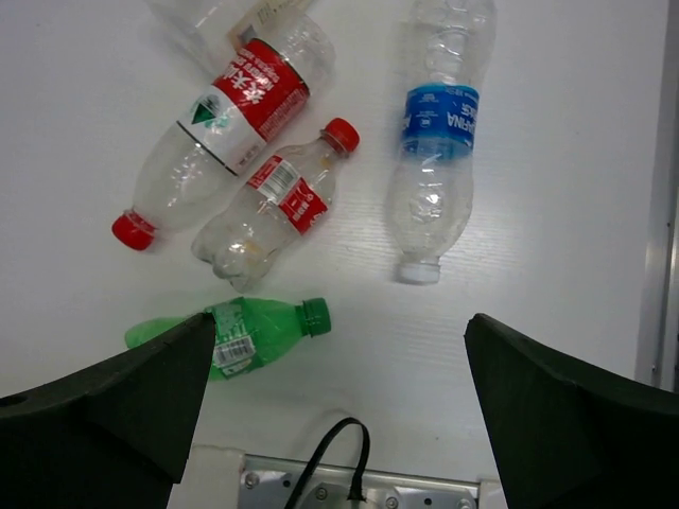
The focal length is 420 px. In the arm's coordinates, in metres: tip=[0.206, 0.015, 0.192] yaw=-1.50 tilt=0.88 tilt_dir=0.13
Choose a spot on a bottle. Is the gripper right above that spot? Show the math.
Bottle: at (286, 196)
Going straight down, the gripper lands at: (359, 289)
Error right in the image ≈ -0.050 m
Error up in the image ≈ 0.071 m
Image right, in the arm's axes = (cos(yaw), sin(yaw)) = (cos(-1.50), sin(-1.50)) = (0.071, -0.997)
Image up, in the arm's axes = (-sin(yaw), cos(yaw)) = (0.997, 0.071)
Move = error right × image right + error up × image up = -0.050 × (0.071, -0.997) + 0.071 × (0.997, 0.071) = (0.067, 0.055) m
New position = tip + move = (0.206, 0.015) + (0.067, 0.055) = (0.273, 0.070) m
Distance to move = √(0.067² + 0.055²) = 0.087 m
Lined up (within 0.02 m)? 0.087 ≥ 0.02, so no
